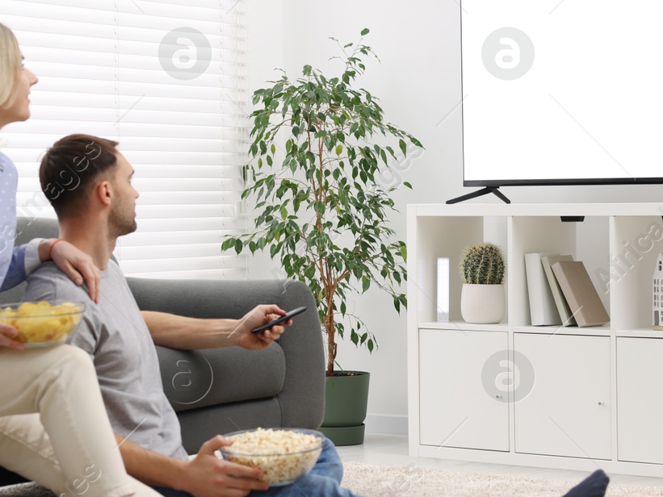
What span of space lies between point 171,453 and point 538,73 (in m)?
2.10

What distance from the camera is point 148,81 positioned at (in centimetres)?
445

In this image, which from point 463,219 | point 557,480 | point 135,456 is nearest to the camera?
point 135,456

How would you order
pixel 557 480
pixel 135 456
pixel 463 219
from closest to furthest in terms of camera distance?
1. pixel 135 456
2. pixel 557 480
3. pixel 463 219

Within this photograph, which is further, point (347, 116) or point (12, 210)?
point (347, 116)

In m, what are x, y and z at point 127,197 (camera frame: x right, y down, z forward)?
(-0.40, -0.10, 2.41)

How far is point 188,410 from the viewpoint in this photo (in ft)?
9.17

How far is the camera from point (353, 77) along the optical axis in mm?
4648

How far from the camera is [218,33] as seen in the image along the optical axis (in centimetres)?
470

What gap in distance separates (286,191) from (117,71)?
861mm

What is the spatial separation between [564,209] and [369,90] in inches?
46.8

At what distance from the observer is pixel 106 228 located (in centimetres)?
240

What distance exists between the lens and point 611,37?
12.5 feet

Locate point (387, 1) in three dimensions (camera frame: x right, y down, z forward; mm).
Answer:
(213, -947, 4681)

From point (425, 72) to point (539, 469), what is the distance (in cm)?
159

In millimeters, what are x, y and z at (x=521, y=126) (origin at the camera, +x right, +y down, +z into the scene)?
(617, -398, 3981)

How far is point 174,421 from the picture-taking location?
240cm

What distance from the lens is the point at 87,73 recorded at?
423 cm

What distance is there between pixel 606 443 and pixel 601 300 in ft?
1.50

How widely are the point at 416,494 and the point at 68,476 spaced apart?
1.21 metres

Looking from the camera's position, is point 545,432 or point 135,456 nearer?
point 135,456

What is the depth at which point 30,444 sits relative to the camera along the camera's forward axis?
7.24 feet

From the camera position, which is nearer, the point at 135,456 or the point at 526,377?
the point at 135,456
